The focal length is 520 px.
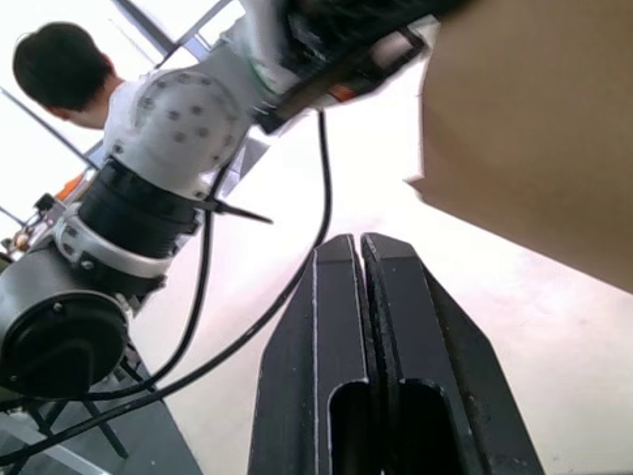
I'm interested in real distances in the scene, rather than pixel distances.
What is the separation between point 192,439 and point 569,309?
0.27 m

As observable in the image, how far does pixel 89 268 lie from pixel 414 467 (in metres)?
0.24

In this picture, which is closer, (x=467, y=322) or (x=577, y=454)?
(x=467, y=322)

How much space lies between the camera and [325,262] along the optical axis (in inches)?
3.25

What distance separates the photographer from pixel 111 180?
0.26 metres

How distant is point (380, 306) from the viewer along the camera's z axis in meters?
0.07

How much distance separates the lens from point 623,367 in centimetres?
21.5

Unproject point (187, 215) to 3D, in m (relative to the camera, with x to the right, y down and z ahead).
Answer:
(-0.070, -0.012, 0.278)

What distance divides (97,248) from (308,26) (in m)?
0.15

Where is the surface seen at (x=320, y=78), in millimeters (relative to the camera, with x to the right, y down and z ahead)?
(2, -66, 209)

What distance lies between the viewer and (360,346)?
0.07m

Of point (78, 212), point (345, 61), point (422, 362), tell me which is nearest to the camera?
point (422, 362)

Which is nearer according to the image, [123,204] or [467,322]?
[467,322]

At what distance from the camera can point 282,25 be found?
0.672 ft

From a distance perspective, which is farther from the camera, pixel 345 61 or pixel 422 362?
pixel 345 61

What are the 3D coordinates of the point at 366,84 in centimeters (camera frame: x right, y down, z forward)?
(2.0, -6.1, 20.2)

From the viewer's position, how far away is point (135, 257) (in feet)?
0.88

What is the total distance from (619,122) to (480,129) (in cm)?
4.5

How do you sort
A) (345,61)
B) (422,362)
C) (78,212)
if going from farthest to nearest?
(78,212) → (345,61) → (422,362)

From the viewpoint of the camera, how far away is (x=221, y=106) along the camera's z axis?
0.26 meters

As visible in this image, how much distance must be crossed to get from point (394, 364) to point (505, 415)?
0.046ft

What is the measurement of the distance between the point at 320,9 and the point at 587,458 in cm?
20.0

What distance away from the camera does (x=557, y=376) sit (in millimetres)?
232
